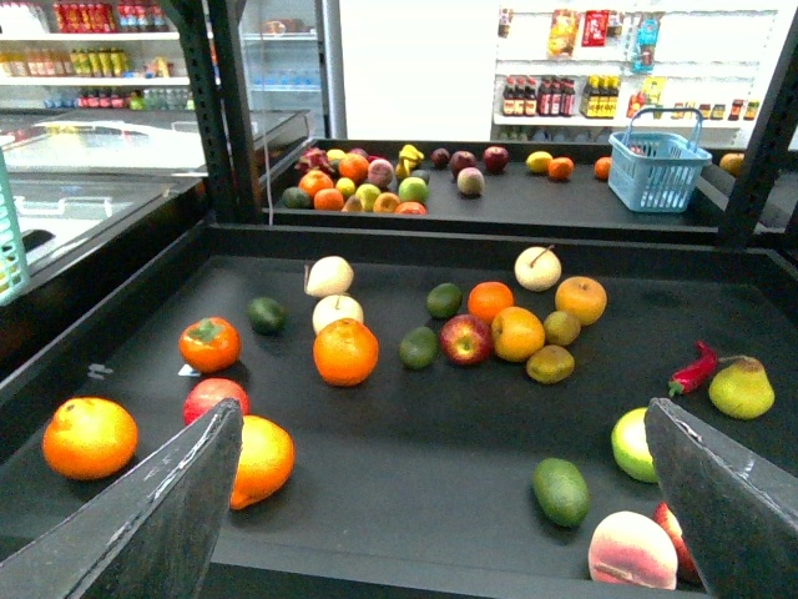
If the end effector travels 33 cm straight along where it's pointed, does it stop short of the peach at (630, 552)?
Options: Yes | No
No
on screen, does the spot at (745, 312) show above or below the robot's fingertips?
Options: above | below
above
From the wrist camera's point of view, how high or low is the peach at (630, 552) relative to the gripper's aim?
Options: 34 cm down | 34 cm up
34 cm down
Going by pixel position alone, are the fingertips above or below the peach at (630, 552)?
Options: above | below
above
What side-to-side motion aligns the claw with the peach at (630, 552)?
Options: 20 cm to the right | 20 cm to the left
20 cm to the right
